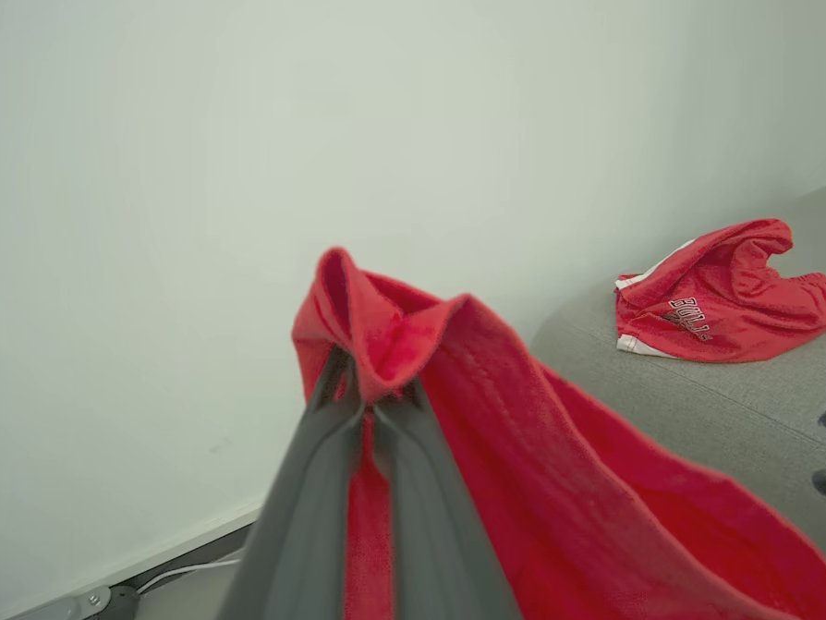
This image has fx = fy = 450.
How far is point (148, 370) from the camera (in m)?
0.545
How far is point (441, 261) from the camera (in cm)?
67.2
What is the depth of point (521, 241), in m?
0.723
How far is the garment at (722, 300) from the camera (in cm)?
44.7
